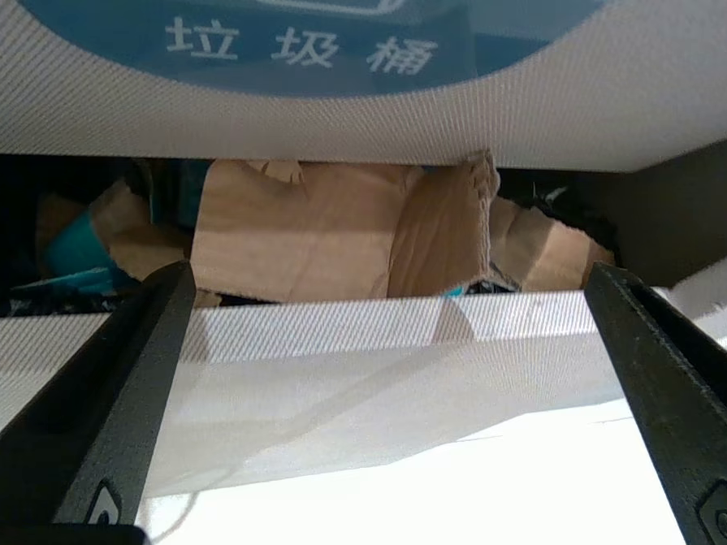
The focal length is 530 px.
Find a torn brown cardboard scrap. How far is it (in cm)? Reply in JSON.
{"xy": [406, 212], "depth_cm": 21.2}
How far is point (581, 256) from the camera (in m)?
0.23
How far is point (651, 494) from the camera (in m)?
0.79
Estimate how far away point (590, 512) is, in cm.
75.8
